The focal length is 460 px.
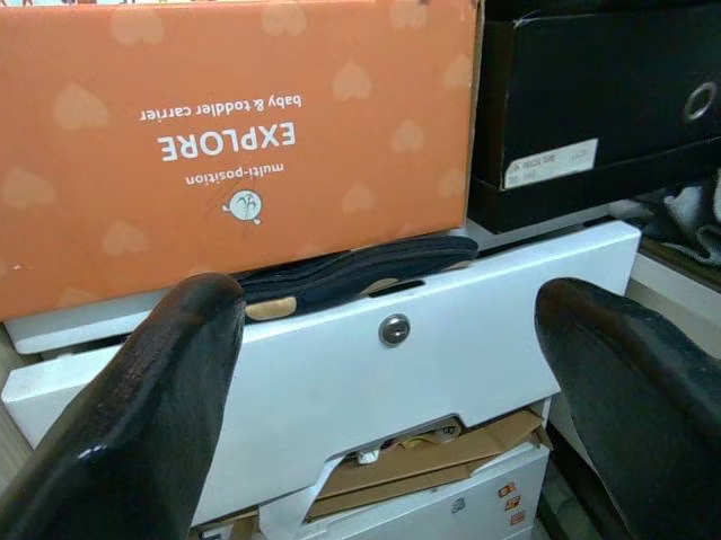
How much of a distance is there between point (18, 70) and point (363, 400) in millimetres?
261

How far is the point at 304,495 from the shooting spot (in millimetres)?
352

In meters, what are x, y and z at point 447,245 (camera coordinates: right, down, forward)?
(0.055, -0.016, 0.296)

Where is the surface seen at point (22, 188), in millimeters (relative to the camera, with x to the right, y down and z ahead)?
(-156, -37, 212)

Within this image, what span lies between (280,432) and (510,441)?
9.76 inches

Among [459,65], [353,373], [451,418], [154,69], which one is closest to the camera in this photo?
[154,69]

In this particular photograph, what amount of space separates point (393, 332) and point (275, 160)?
0.131 meters

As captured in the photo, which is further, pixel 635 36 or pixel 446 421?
pixel 446 421

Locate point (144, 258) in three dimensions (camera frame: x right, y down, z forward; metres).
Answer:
(-0.114, -0.006, 0.244)

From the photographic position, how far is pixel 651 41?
263 mm

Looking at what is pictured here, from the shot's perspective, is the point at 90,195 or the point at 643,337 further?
the point at 90,195

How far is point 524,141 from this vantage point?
26.8 cm

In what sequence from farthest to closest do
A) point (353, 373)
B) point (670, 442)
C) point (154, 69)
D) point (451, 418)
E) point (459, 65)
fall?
point (451, 418) > point (353, 373) > point (459, 65) > point (154, 69) > point (670, 442)

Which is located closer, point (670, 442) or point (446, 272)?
point (670, 442)

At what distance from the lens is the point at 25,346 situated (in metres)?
0.257

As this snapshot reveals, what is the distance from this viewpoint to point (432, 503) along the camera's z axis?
17.73 inches

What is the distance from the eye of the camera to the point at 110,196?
225 millimetres

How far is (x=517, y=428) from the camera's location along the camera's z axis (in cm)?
44.9

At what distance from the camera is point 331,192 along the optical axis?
0.259 metres

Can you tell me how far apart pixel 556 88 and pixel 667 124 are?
0.317 feet

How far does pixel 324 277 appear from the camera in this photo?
0.275 metres

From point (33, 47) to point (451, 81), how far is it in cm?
19.5

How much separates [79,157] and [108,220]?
0.106 feet
